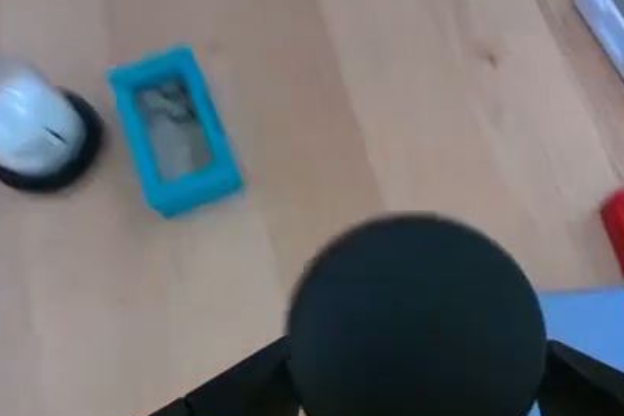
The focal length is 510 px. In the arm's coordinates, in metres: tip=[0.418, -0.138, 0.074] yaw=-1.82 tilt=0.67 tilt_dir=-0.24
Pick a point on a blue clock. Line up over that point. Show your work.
Blue clock: at (176, 139)
Where the gripper would land: (416, 359)
Offset right in the picture ≈ -0.086 m
Offset up in the picture ≈ 0.095 m
Picture right, in the arm's axes = (cos(yaw), sin(yaw)) = (cos(-1.82), sin(-1.82)) = (-0.247, -0.969)
Picture up, in the arm's axes = (-sin(yaw), cos(yaw)) = (0.969, -0.247)
Move = offset right × picture right + offset up × picture up = -0.086 × (-0.247, -0.969) + 0.095 × (0.969, -0.247) = (0.113, 0.060) m
New position = tip + move = (0.418, -0.138) + (0.113, 0.060) = (0.531, -0.078) m
Length of the move = √(0.113² + 0.060²) = 0.128 m
Lined up before the move (within 0.02 m)? 0.128 ≥ 0.02, so no
